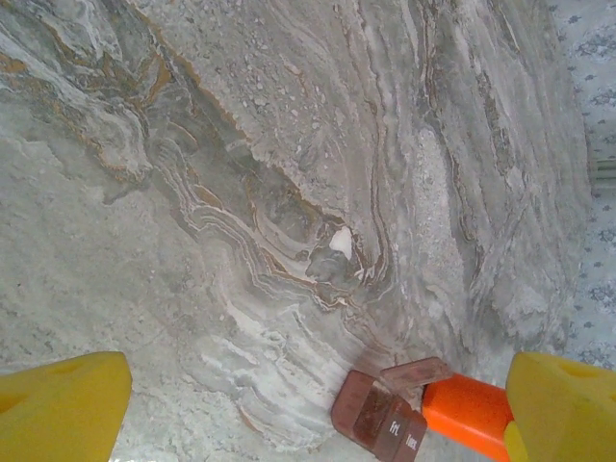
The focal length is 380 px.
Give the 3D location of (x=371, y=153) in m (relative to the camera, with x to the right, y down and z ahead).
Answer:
(0.038, -0.051, 0.249)

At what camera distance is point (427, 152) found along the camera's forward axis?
0.30m

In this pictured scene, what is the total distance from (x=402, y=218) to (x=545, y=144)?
336mm

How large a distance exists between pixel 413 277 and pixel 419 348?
0.200 ft

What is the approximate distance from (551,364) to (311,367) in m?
0.16

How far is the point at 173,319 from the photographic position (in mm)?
164

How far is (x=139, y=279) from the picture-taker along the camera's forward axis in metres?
0.15

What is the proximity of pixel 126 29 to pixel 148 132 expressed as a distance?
0.04m

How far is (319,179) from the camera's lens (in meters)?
0.22

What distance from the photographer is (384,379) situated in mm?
237

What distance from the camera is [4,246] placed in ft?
0.41

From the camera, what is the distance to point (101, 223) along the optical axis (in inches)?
5.62

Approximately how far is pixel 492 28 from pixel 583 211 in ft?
1.44

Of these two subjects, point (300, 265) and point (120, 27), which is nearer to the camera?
point (120, 27)

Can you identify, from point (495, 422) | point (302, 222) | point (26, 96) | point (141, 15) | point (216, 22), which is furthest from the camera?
point (495, 422)

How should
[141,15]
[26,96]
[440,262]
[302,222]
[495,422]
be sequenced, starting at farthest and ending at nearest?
[440,262] > [495,422] > [302,222] > [141,15] > [26,96]

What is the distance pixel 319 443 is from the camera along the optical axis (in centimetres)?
23.1

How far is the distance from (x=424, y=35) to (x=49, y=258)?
0.28 metres

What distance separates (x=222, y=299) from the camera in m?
0.18

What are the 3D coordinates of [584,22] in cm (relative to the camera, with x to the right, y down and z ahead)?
(35.9, -27.6, 49.4)

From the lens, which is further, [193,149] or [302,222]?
[302,222]

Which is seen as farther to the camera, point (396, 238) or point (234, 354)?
point (396, 238)

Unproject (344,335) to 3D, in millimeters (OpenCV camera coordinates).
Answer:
(20, 66, 241)
